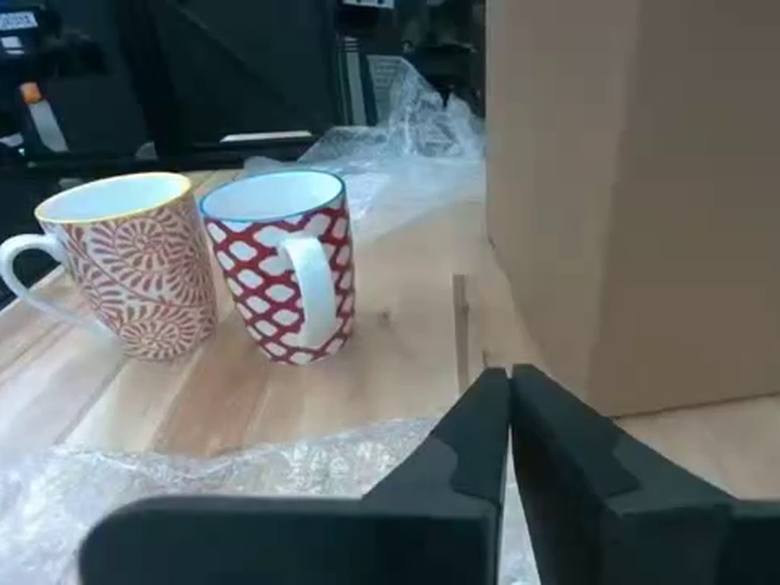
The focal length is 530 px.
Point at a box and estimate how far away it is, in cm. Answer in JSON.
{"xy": [730, 205], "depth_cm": 20.8}
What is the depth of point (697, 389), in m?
0.28
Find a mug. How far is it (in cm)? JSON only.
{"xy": [119, 221], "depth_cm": 29.4}
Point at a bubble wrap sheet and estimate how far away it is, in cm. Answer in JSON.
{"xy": [18, 506], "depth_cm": 25.6}
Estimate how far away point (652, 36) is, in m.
0.17
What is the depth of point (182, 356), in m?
0.35
